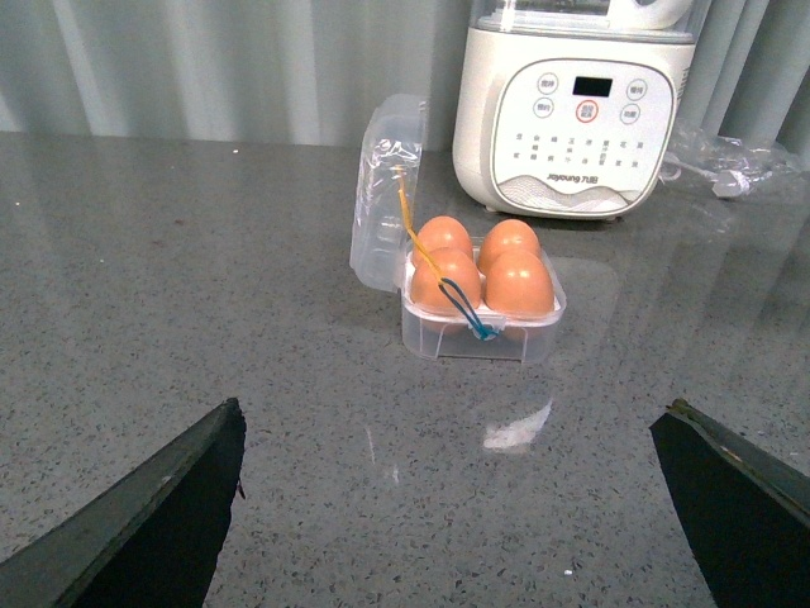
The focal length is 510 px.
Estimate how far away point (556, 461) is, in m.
0.25
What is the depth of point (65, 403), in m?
0.27
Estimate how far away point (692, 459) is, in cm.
8.9
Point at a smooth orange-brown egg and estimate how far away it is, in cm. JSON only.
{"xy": [510, 233], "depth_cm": 33.4}
